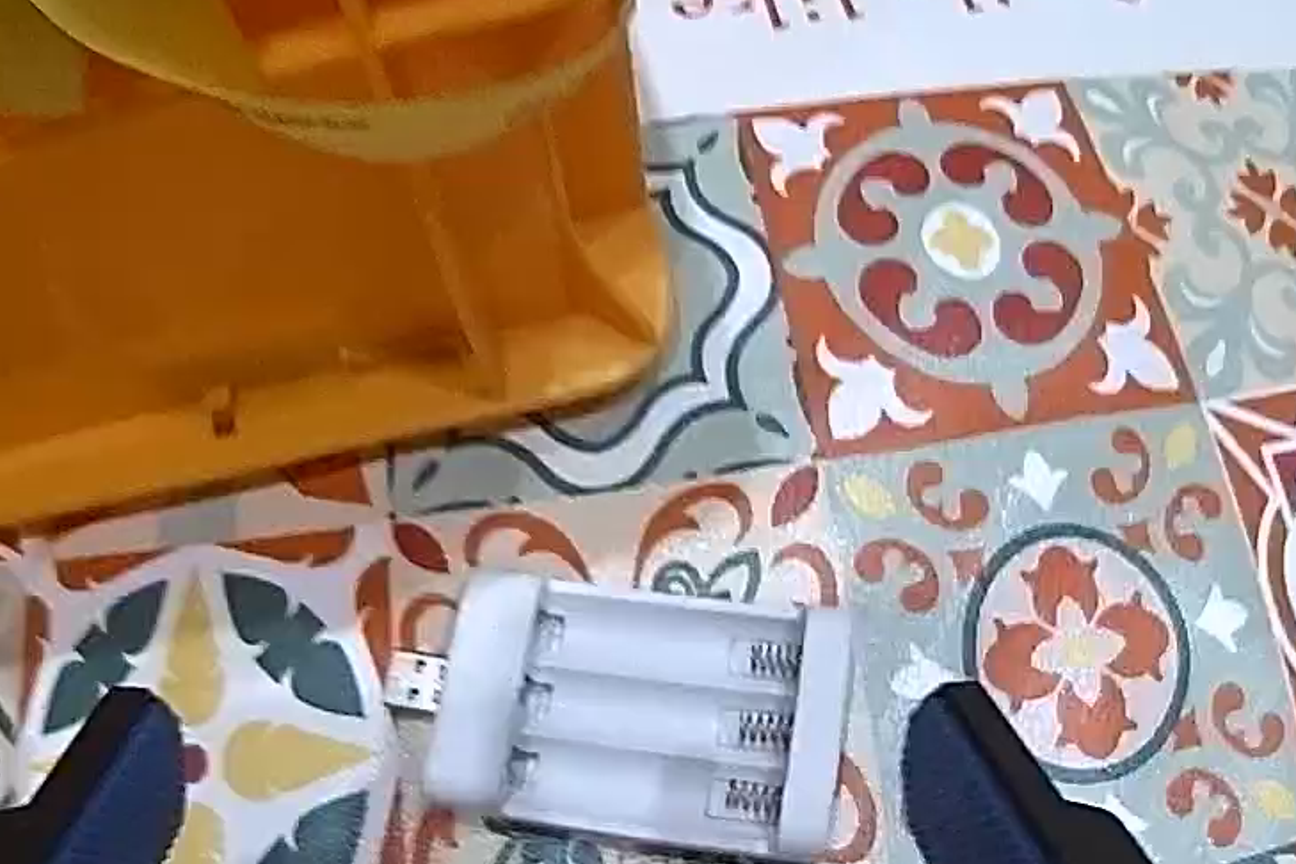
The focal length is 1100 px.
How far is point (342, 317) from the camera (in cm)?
21.7
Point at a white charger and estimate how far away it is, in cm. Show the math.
Location: (639, 715)
Opposite edges: (601, 833), (629, 591)
Size in pixels = √((629 − 601)² + (833 − 591)²) = 244 px
Real size ≈ 4.7 cm
Depth = focal length × real size ÷ size in pixels = 1100 × 4.7 ÷ 244 = 21.2 cm
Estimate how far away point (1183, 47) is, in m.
0.267
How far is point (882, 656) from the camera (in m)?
0.205
